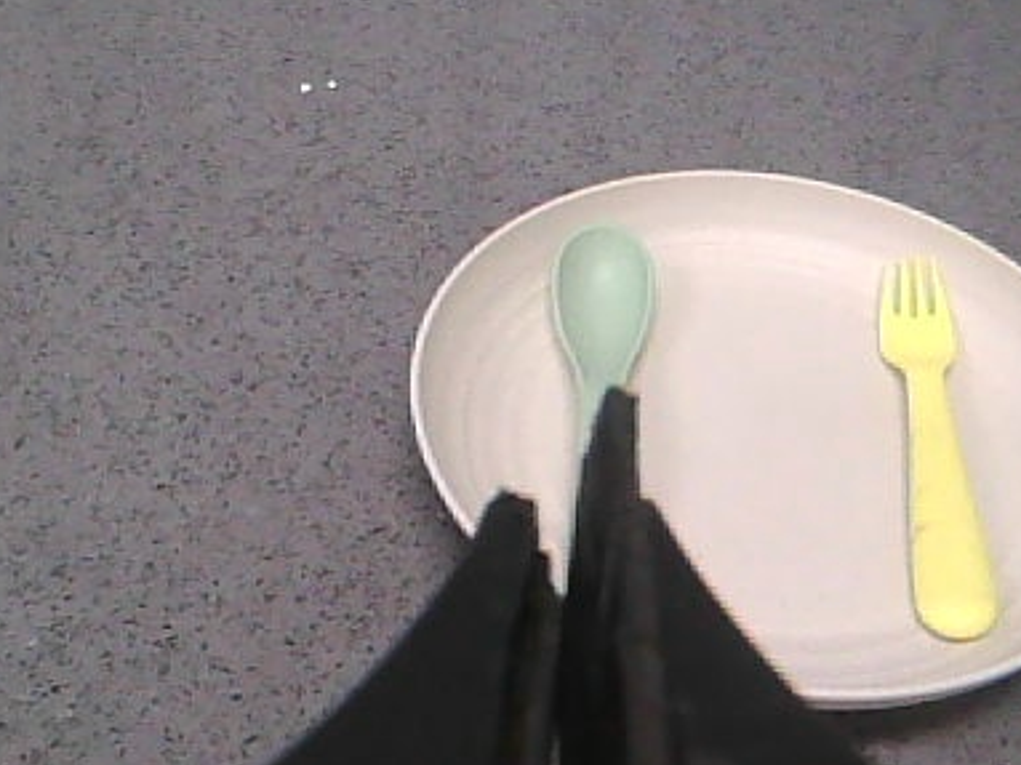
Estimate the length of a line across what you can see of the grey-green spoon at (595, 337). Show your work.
Real size ≈ 2.9 cm
Endpoints: (561, 337), (646, 337)
Apparent size = 646 − 561 = 85 px
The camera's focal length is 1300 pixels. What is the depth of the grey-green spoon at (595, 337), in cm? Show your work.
Distance = focal length × real size / apparent size = 1300 × 2.9 / 85 = 44.4 cm
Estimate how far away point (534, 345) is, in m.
0.447
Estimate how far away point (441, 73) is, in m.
0.594
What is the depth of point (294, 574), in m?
0.375
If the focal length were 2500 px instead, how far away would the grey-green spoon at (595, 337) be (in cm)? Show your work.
Distance = focal length × real size / apparent size = 2500 × 2.9 / 85 = 85.3 cm
